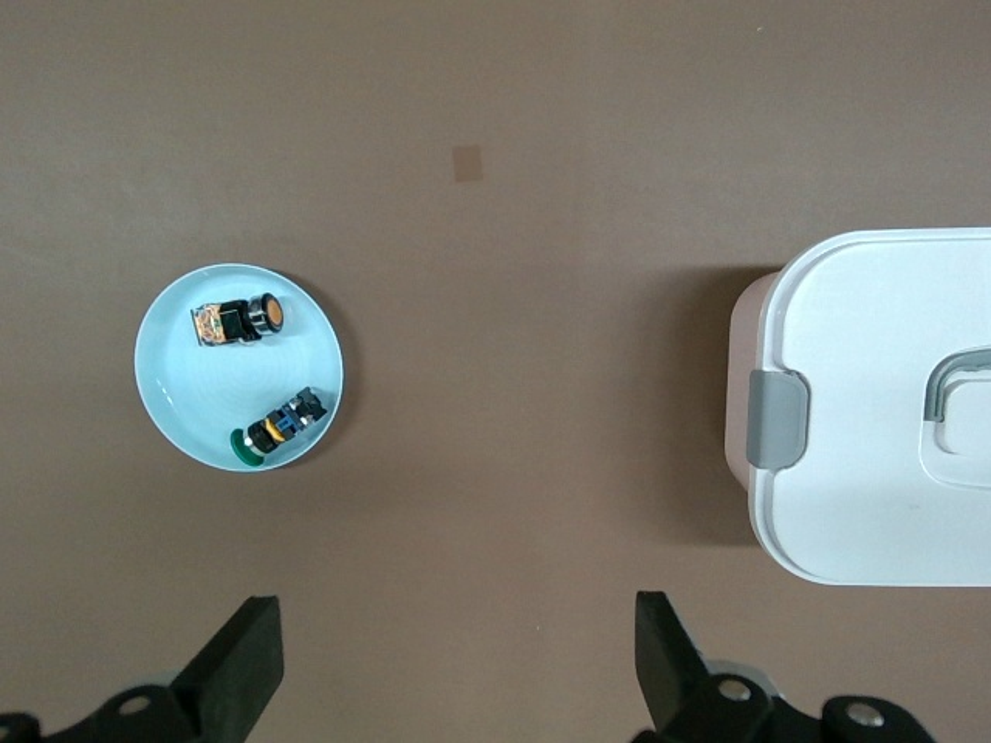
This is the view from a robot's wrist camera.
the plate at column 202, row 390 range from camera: 544 millimetres
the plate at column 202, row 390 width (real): 184 millimetres
